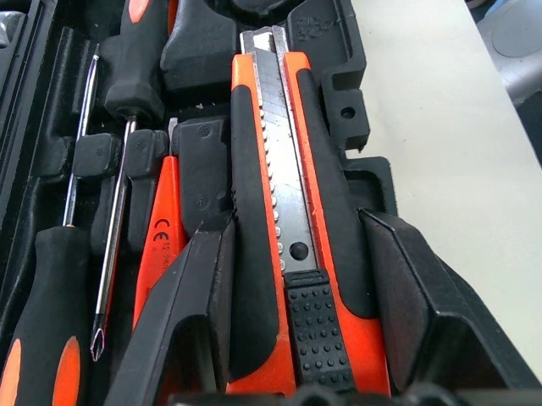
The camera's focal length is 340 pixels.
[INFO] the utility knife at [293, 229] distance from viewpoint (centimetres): 9
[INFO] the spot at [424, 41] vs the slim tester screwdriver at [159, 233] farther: spot at [424, 41]
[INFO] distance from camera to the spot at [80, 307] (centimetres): 11
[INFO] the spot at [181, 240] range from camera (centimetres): 11
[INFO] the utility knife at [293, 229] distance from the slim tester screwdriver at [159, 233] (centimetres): 5
